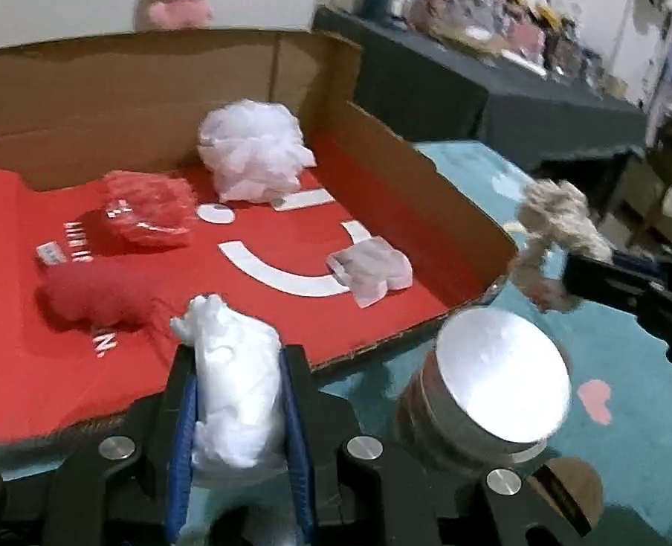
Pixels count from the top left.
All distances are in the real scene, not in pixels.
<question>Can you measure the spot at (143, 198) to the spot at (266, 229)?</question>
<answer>11.2 centimetres.</answer>
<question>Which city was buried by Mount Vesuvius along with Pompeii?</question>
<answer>Herculaneum</answer>
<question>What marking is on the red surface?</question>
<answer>It has a white curved line like a smile, along with some white lettering.</answer>
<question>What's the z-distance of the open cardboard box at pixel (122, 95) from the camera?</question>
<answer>33.1 centimetres.</answer>
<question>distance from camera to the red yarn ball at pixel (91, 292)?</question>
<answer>24.1 centimetres.</answer>
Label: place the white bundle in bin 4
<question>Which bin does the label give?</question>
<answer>The label gives bin 4.</answer>
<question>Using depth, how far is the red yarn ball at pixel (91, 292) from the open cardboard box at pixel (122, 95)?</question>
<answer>18.8 centimetres.</answer>
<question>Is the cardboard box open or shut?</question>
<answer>Open</answer>
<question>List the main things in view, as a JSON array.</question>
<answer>["cardboard box", "crumpled white bundle in gripper", "white crumpled ball", "red crumpled plastic bundle", "dark red bundle", "small pale crumpled bundle", "metal can", "knotted rope", "black gripper", "teal tablecloth", "dark-covered table"]</answer>
